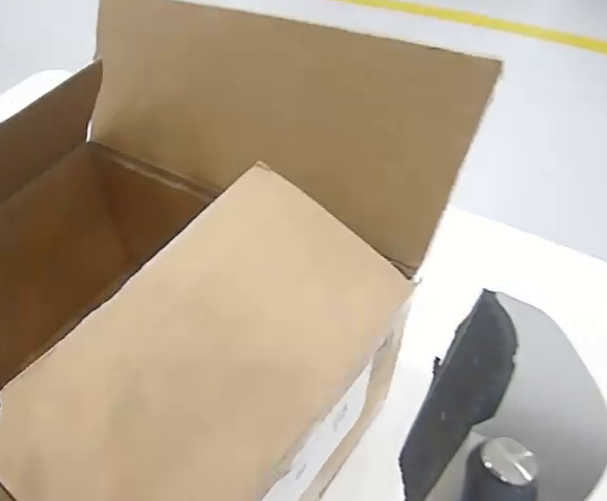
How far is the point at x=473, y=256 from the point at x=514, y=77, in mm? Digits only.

1580

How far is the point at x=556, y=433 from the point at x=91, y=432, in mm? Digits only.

203

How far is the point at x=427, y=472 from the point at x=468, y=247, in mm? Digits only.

477

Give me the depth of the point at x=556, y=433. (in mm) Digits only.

85

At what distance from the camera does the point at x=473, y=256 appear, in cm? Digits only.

53.8

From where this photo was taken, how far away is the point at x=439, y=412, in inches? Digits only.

3.9

